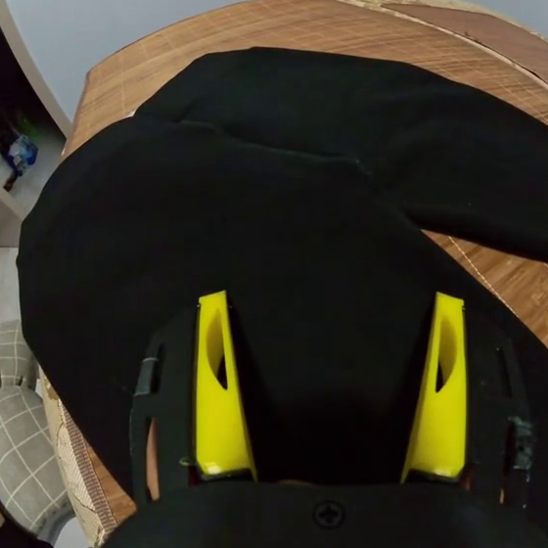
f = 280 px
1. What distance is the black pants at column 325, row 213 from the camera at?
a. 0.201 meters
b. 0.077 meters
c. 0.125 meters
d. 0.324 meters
a
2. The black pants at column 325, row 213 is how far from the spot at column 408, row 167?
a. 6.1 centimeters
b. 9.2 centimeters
b
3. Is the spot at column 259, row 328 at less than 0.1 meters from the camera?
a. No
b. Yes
a
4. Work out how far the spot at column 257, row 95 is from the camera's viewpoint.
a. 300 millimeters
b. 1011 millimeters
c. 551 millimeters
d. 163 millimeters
a
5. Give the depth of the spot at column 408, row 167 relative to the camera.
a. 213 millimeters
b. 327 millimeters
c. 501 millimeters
a
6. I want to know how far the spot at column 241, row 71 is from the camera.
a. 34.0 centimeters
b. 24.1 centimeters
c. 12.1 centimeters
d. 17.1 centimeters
a
